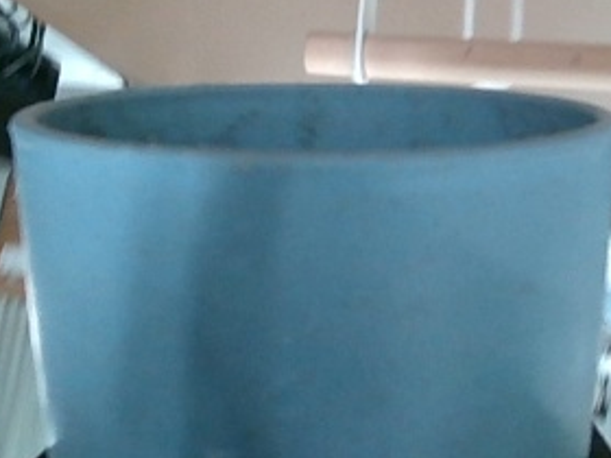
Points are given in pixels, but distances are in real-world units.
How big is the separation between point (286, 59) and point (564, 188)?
2.479 ft

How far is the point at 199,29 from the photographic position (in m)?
0.767

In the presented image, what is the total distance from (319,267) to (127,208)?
0.019m

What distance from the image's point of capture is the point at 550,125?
13.1cm

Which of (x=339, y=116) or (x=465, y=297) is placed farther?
(x=339, y=116)

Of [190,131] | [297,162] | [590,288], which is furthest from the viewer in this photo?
[190,131]

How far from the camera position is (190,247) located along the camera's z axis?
81mm

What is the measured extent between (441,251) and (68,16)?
2.475 feet

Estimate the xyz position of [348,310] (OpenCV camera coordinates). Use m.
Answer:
(0.004, 0.007, 0.081)

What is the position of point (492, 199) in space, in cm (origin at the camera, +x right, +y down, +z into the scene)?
(1.8, -0.3, 8.1)

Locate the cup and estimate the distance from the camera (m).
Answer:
(315,354), 0.082 m

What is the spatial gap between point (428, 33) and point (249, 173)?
2.126 ft

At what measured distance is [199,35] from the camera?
78.2 cm

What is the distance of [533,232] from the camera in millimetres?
85

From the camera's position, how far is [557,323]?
9.2 cm

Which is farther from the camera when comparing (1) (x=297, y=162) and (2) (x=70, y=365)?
(2) (x=70, y=365)

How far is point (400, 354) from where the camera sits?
0.083 m

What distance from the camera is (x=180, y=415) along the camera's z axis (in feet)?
0.287
